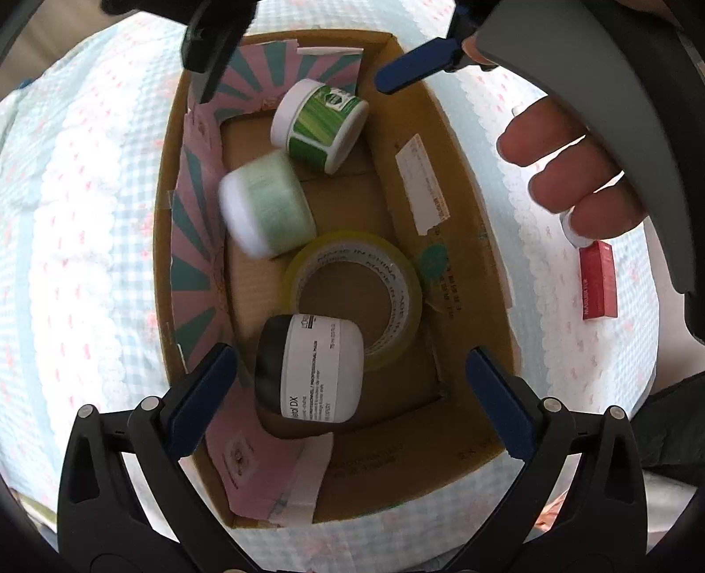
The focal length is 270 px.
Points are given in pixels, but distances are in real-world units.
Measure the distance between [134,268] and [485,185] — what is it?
0.354m

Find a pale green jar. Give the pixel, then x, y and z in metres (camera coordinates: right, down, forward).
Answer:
[266,204], at (-0.052, -0.049, 0.156)

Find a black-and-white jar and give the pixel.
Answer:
(313,375)

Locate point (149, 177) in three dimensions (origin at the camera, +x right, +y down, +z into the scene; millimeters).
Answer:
(-194, -102, 191)

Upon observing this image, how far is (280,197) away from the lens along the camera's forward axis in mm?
157

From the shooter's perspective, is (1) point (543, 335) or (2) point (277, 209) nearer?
(2) point (277, 209)

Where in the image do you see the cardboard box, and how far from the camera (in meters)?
[459, 185], 0.139 meters

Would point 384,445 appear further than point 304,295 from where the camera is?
No

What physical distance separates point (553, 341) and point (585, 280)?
10.3 centimetres

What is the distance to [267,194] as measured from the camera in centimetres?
15.5

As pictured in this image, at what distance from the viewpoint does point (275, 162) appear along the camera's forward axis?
158 millimetres

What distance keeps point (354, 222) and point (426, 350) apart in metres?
0.119

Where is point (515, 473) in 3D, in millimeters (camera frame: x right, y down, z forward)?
(184, 215, 213)

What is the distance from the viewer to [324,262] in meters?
0.199

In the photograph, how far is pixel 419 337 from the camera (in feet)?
0.696

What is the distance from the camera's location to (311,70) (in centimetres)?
17.2

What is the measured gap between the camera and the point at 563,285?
0.841ft

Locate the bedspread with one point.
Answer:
[87, 220]

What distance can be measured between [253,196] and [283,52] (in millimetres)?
126

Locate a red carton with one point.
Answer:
(598, 282)

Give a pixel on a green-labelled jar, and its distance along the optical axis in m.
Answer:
(319,120), 0.164 m

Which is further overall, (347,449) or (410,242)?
(410,242)

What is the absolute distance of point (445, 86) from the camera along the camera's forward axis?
0.264 meters
